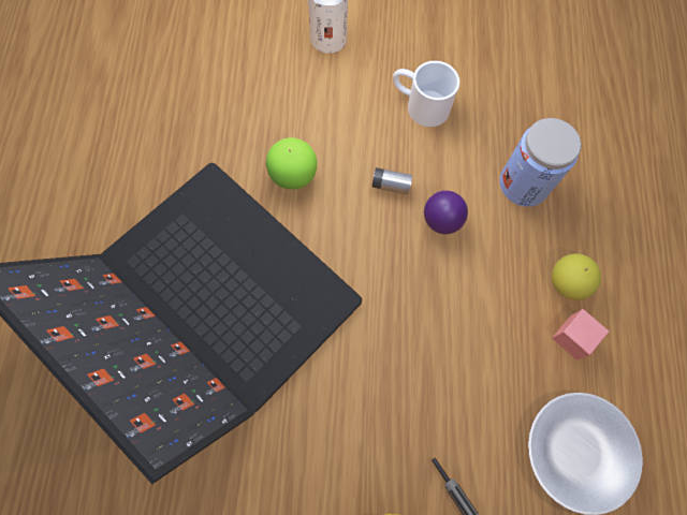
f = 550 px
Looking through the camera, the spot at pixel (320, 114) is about 960 mm away.
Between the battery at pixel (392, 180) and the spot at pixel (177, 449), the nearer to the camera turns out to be the spot at pixel (177, 449).
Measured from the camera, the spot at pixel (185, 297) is 836 mm away.
